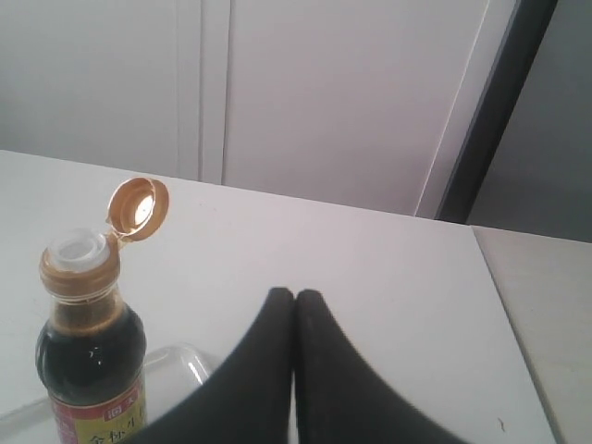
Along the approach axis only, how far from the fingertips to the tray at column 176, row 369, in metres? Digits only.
0.283

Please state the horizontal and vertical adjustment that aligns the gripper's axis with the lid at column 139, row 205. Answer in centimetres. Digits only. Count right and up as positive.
[-9.2, -2.8]

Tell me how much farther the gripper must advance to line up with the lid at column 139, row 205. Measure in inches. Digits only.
6.3

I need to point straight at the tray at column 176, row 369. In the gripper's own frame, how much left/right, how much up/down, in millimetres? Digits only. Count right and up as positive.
[-118, -255]

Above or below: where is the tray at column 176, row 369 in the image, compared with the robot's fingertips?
below

